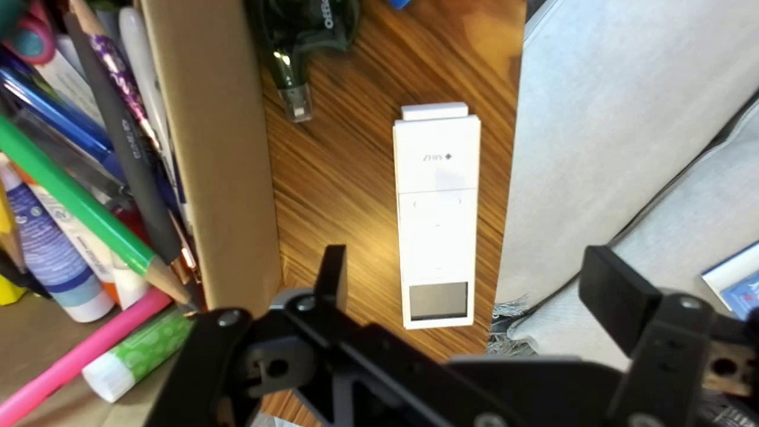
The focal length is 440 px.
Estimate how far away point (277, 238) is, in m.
0.252
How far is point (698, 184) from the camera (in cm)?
57.2
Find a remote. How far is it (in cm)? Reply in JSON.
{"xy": [437, 237], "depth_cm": 23.8}
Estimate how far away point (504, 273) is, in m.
0.631
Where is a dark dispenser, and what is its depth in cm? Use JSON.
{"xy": [314, 29], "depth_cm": 19.2}
